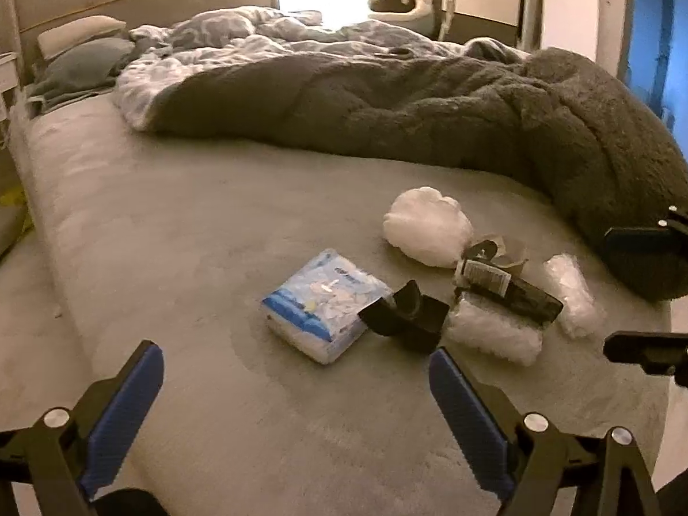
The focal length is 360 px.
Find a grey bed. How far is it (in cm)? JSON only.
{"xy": [193, 235], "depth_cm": 30.7}
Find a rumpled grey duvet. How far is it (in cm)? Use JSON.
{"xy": [441, 120], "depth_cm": 36.5}
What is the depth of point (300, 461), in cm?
15.6
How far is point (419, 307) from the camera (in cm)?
21.0
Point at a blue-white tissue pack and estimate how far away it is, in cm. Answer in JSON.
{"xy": [326, 304], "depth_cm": 21.1}
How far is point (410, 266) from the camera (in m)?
0.263
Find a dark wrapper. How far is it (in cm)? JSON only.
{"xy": [506, 284], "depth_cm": 17.7}
